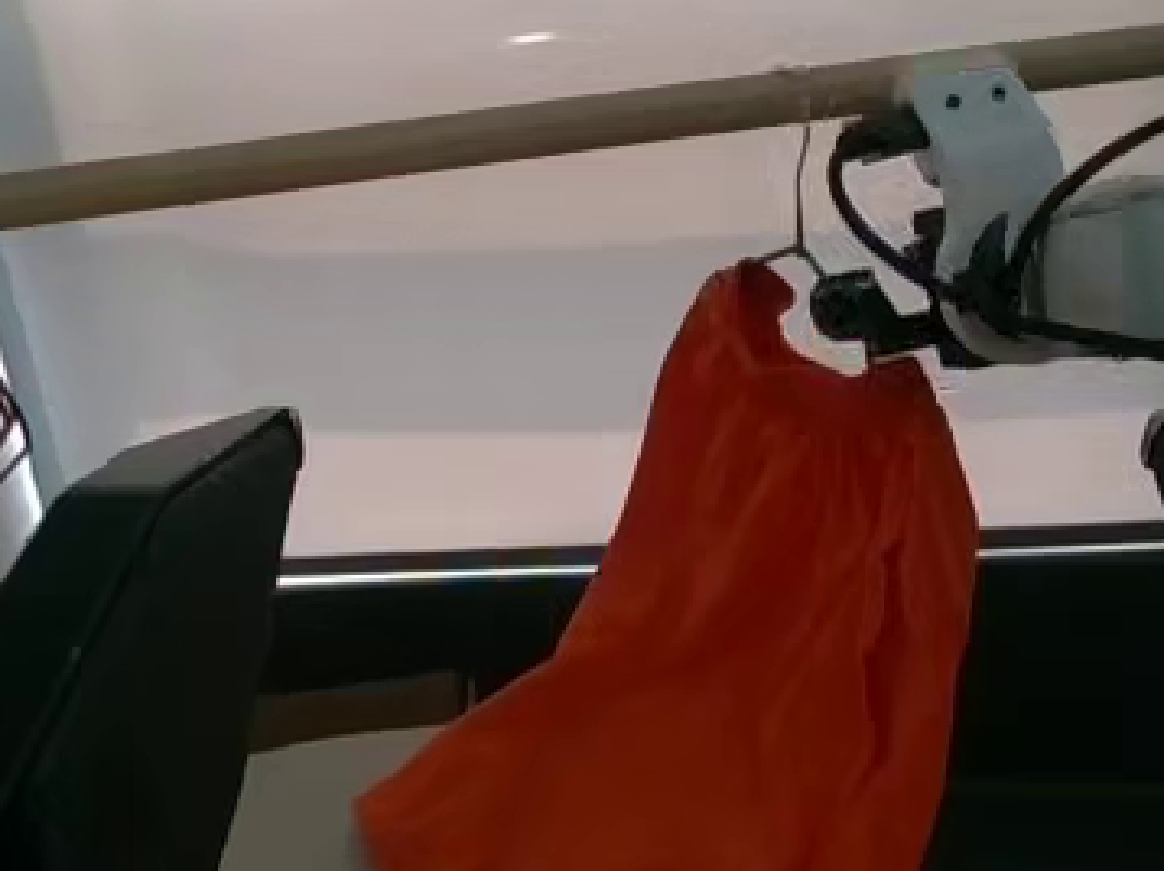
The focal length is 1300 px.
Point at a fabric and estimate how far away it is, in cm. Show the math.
Pixel: (648, 866)
Edges: (567, 636), (916, 869)
Apparent size = sqrt((916 - 567)^2 + (869 - 636)^2) = 420 px
True size: about 18.9 cm
Depth = focal length * true size / apparent size = 1300 * 18.9 / 420 = 58.5 cm
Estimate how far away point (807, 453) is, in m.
0.568
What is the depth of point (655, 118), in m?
0.624
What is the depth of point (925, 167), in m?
0.474
